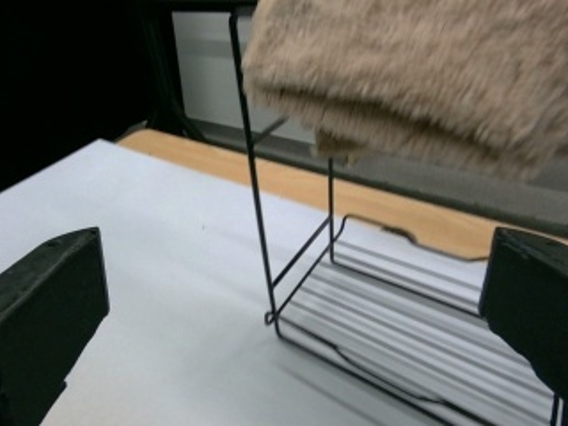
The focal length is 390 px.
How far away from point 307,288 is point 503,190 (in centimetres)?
138.3

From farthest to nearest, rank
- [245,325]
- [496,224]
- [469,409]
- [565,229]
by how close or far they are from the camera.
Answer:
[565,229] > [496,224] > [245,325] > [469,409]

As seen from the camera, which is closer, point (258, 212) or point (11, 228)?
point (258, 212)

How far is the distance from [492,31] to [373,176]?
156.7 centimetres

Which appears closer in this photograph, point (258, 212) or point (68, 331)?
point (68, 331)

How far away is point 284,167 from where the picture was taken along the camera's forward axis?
603 mm

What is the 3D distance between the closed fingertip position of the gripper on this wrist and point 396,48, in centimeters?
7.0

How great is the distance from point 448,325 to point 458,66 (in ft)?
0.93

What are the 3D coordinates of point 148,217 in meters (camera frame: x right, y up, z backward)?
(-0.180, -0.006, -0.499)

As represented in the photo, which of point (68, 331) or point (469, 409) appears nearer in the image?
point (68, 331)

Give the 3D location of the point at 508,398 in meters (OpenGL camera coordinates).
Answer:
(0.164, -0.136, -0.293)

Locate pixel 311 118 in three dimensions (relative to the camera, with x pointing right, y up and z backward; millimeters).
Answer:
(11, 39, -161)

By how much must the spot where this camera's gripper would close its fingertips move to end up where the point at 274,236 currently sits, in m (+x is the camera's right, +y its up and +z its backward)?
(-0.013, -0.021, -0.338)

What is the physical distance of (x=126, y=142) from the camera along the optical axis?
2.357 feet

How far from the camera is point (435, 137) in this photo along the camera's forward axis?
5.13 inches

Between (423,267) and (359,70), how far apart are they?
12.21 inches

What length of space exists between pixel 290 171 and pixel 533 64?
1.593 feet

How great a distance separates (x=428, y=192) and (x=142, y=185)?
48.63 inches

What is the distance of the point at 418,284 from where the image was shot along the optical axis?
1.253 ft

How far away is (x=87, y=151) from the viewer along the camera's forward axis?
66.8 centimetres

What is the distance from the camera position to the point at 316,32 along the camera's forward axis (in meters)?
0.15

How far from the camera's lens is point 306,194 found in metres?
0.54

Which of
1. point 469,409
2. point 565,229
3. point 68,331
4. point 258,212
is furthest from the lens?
point 565,229

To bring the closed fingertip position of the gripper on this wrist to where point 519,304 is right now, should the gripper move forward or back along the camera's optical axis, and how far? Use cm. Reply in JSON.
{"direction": "back", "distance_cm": 3.1}

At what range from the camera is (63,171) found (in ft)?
2.02

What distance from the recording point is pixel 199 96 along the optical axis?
1.95 metres

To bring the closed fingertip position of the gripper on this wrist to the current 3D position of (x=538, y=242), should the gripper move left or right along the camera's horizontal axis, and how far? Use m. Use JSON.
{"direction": "right", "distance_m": 0.052}
